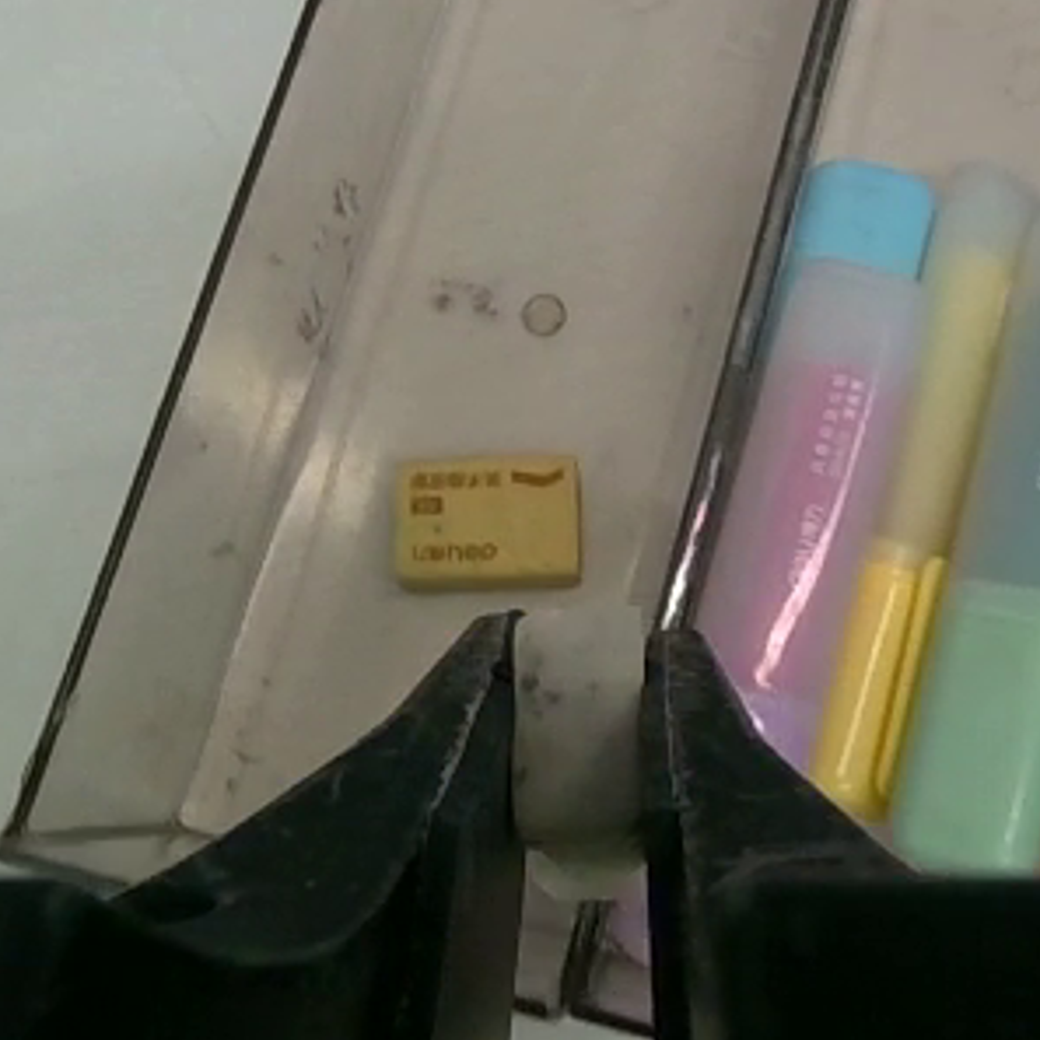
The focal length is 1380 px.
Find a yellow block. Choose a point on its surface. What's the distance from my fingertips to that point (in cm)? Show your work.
Where the fingertips would meet: pixel (593, 658), depth ≈ 14.9 cm
Yellow block: pixel (488, 520), depth ≈ 24.0 cm
Forward = object depth - fingertip depth = 24.0 - 14.9 = 9.1 cm
Right of the fingertips ≈ -2.1 cm
Down from the fingertips ≈ -1.4 cm
Total distance = √(forward² + right² + down²) = √(9.1² + (-2.1)² + (-1.4)²) = 9.4 cm
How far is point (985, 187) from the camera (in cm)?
24.6
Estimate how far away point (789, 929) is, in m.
0.034
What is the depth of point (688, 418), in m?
0.257
